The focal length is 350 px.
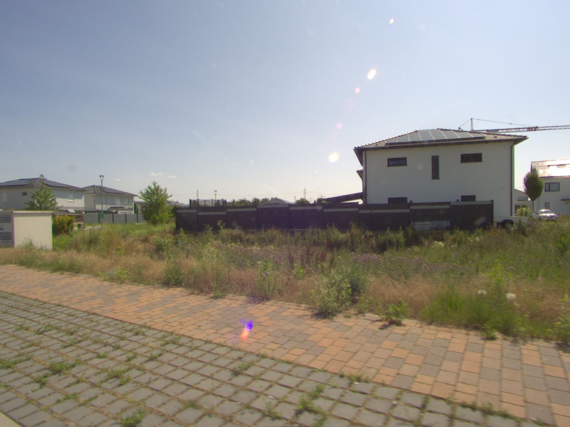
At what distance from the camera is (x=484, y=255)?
15874 mm

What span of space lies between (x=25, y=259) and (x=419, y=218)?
21219 mm

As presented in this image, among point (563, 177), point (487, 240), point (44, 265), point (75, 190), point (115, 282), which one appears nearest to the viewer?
point (115, 282)

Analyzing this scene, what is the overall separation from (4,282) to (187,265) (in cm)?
401

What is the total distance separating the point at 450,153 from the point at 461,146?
0.86 metres

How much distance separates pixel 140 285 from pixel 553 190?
6365 centimetres

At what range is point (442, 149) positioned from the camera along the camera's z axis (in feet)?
86.4

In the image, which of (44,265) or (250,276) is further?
(44,265)

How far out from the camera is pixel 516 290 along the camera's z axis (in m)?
4.98

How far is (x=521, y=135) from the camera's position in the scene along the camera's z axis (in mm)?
24539

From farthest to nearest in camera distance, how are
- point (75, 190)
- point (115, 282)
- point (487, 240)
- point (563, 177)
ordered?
1. point (75, 190)
2. point (563, 177)
3. point (487, 240)
4. point (115, 282)

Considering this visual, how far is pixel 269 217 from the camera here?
86.7 ft

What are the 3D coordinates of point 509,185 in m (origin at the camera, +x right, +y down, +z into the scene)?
(16.17, -1.90, 25.10)

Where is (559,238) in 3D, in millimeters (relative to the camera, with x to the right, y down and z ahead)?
(12204, 1062, 15432)

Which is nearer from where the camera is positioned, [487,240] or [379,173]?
[487,240]

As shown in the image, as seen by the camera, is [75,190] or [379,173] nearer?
[379,173]

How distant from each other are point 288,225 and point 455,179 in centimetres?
1287

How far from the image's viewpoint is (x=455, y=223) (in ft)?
74.7

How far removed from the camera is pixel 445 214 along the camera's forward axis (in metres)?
23.1

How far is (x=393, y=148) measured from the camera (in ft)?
89.8

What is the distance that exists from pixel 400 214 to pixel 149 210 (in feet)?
79.3

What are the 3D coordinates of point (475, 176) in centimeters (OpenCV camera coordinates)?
(1400, -257, 2573)

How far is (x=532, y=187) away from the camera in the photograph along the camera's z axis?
4184 centimetres
